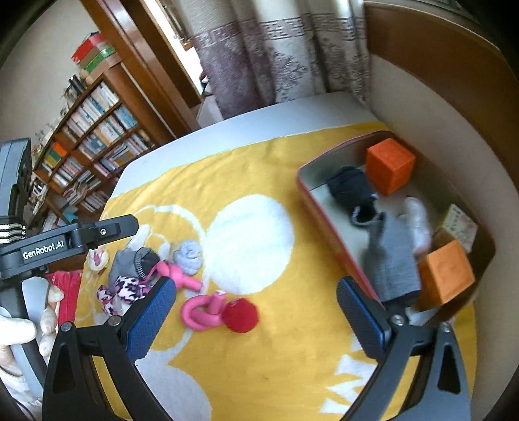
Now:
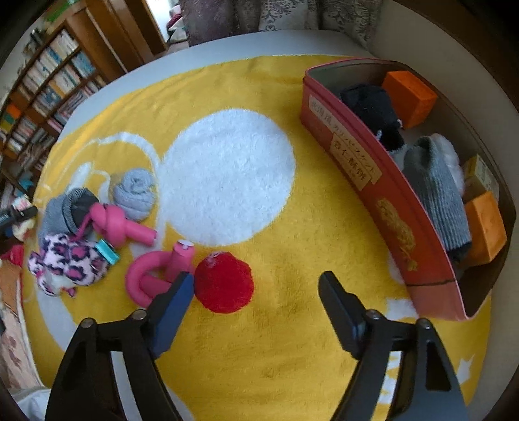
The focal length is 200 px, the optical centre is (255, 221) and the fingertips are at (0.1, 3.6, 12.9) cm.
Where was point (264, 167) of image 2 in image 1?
[273, 242]
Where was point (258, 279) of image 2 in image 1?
[263, 315]
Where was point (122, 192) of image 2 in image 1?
[180, 256]
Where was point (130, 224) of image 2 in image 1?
[185, 278]
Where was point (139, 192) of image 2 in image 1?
[192, 257]
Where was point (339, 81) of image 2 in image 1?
[328, 167]
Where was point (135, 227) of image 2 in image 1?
[189, 279]
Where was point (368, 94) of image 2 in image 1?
[346, 178]
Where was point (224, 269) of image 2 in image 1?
[241, 307]
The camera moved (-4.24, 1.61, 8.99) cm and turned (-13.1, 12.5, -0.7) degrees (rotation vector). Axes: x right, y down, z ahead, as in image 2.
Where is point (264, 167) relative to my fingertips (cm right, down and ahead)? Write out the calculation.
Match in image 1: (273, 242)
Lens distortion: small
With the camera's turn undone = (273, 242) rotated by (13.1, -12.5, 0.7) degrees = (229, 196)
Shift in x = 229 - 264 = -35 px
Pixels from centre = 229 - 255 = -26 px
Depth = (focal length * move right - pixels from centre * move ahead) / shift = (200 * (-4.24) - (-26) * 8.99) / (-35) = (-848 - (-233.74)) / (-35) = -614.26 / (-35) = 17.6 cm
Right of the camera ≈ 0.8 cm
Down from the camera ≈ -4.9 cm
Offset = (right, down, depth) - fingertips = (0.8, -4.9, 17.6) - (0.1, 3.6, 12.9) = (0.7, -8.5, 4.7) cm
Is that point where the fingertips would close? no
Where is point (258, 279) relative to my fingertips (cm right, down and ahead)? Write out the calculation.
Match in image 1: (263, 315)
Lens distortion: small
With the camera's turn undone = (263, 315) rotated by (13.1, -12.5, 0.7) degrees = (219, 264)
Shift in x = 219 - 258 = -39 px
Pixels from centre = 219 - 255 = -36 px
Depth = (focal length * move right - pixels from centre * move ahead) / shift = (200 * (-4.24) - (-36) * 8.99) / (-39) = (-848 - (-323.64)) / (-39) = -524.36 / (-39) = 13.4 cm
Right of the camera = (x - centre x) * depth / focal length = (258 - 255) * 13.4 / 200 = 0.2 cm
Down from the camera = (y - centre y) * depth / focal length = (279 - 221) * 13.4 / 200 = 3.9 cm
Offset = (right, down, depth) - fingertips = (0.2, 3.9, 13.4) - (0.1, 3.6, 12.9) = (0.1, 0.3, 0.5) cm
Is that point where the fingertips would close? yes
